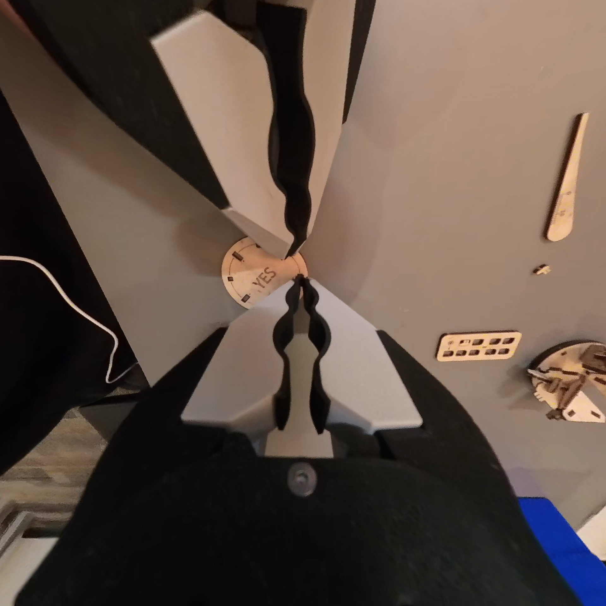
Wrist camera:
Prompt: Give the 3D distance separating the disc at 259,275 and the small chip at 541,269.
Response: 169mm.

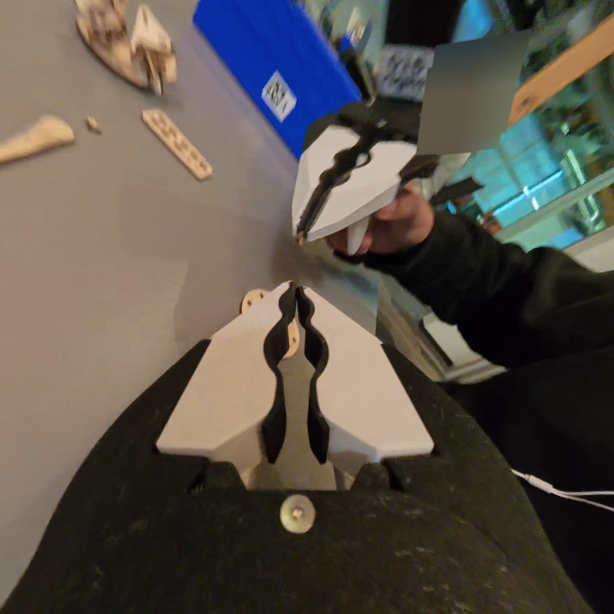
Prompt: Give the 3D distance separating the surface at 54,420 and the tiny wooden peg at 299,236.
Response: 120mm.

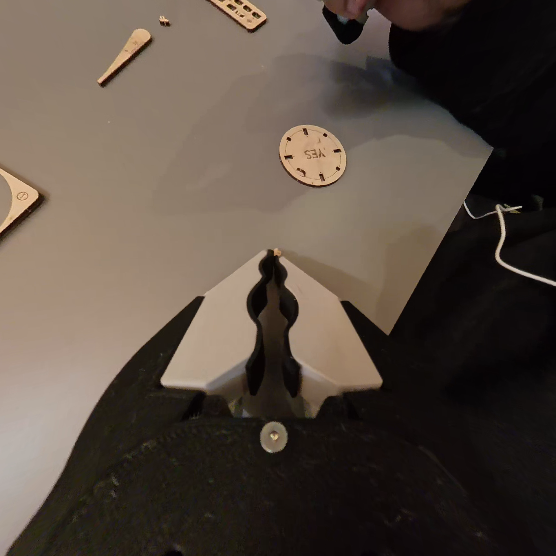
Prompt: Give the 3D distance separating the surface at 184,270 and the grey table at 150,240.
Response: 27mm.

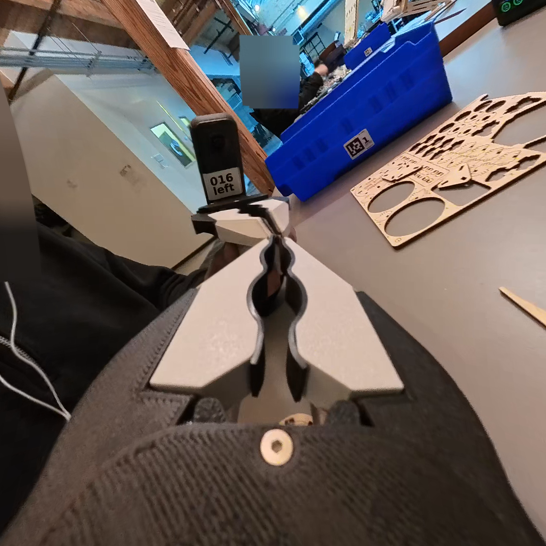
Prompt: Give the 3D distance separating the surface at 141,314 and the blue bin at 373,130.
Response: 423mm.

